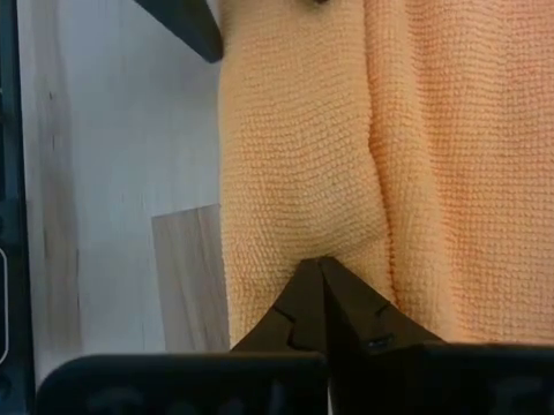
1. i need the depth for the roll at 305,196
A. 21 cm B. 5 cm C. 11 cm
C. 11 cm
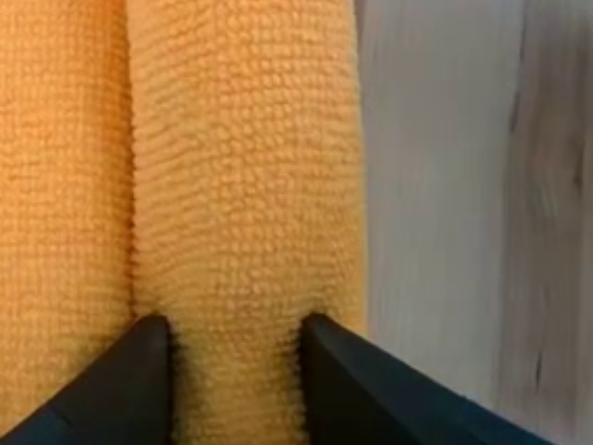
2. i need the depth for the orange towel at 201,141
A. 4 cm B. 3 cm C. 7 cm D. 10 cm
D. 10 cm
